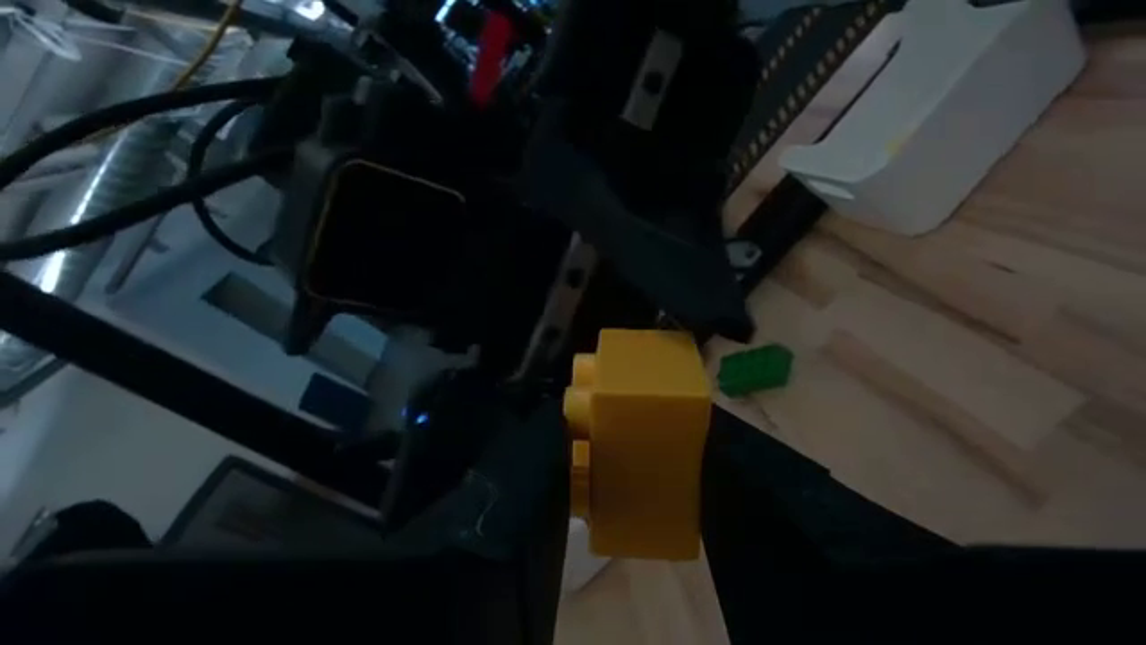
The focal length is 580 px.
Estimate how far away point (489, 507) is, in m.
0.065
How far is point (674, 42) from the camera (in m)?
0.159
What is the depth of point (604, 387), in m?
0.095
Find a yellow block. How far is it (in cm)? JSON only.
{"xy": [638, 402], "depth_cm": 9.4}
